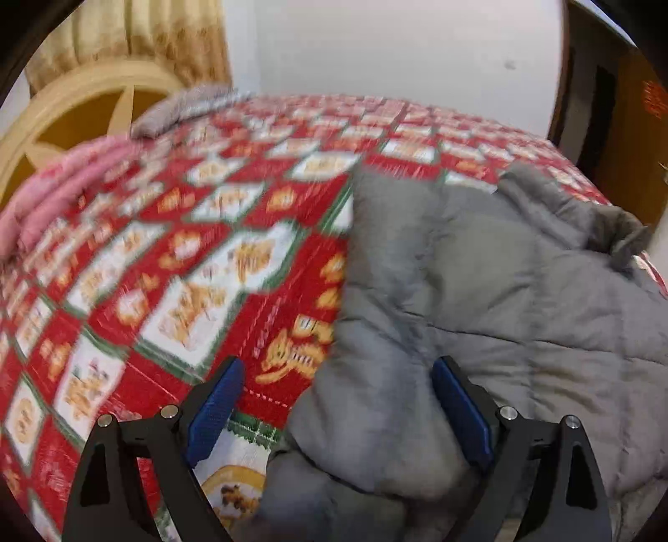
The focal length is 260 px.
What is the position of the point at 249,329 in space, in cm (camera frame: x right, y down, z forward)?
(-5.1, 2.6, 14.3)

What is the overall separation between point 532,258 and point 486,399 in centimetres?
14.5

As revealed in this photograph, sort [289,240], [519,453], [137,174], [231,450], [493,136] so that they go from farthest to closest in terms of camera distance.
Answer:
[493,136]
[137,174]
[289,240]
[231,450]
[519,453]

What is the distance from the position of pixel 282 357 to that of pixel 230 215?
0.170 meters

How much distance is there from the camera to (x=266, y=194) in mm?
260

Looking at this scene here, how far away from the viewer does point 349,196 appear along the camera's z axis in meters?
0.237

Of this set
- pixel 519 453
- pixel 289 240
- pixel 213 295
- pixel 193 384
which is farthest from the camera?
pixel 289 240

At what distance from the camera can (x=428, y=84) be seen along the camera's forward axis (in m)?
1.295

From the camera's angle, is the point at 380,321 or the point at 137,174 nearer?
the point at 380,321

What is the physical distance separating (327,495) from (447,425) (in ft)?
0.181

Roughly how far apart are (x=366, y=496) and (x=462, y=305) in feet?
0.347

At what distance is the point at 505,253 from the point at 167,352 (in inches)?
9.51

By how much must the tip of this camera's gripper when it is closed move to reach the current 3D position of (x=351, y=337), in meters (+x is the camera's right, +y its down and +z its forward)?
(0.006, -0.013, -0.025)

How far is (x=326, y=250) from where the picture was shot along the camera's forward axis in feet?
0.621

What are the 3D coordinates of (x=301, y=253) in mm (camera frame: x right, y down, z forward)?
(-26, -25, 188)

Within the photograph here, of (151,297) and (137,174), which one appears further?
(137,174)

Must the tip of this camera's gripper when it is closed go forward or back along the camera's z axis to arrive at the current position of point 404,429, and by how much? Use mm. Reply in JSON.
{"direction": "back", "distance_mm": 50}

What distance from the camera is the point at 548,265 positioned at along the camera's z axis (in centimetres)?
15.5

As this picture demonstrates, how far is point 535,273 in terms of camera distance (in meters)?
0.147

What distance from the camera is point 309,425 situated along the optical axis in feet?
0.269

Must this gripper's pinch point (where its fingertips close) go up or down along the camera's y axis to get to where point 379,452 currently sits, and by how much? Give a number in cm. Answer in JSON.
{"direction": "down", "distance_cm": 2.2}

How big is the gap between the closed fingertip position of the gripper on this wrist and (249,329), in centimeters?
5.4

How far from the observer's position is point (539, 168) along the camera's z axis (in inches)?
14.90

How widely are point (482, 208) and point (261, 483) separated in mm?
247

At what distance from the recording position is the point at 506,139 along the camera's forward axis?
51.5cm

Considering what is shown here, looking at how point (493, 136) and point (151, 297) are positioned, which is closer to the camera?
point (151, 297)

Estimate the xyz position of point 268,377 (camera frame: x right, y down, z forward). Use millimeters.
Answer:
(-36, 48, 124)
